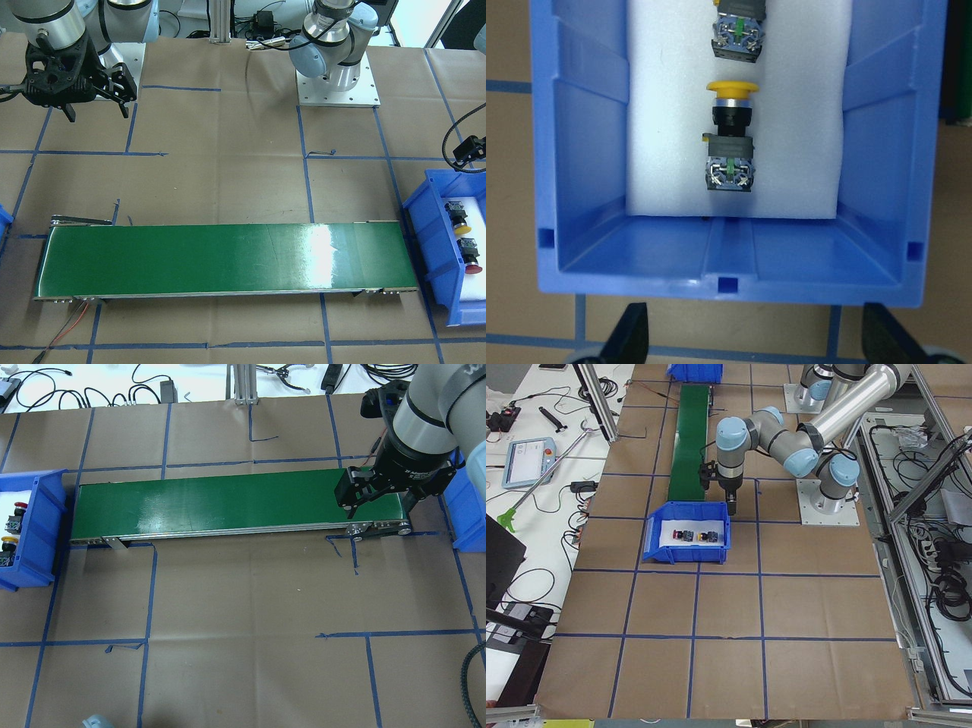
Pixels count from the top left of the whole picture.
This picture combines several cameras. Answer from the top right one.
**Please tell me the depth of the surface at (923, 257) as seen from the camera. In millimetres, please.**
I'd say 178 millimetres.

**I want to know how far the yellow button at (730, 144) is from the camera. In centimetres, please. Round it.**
Depth: 25 centimetres.

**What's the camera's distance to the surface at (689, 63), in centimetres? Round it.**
About 27 centimetres.

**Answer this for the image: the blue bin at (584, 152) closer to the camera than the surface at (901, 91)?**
no

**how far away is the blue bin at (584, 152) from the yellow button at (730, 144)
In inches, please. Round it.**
Approximately 4 inches.

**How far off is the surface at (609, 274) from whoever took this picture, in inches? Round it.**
Around 7 inches.

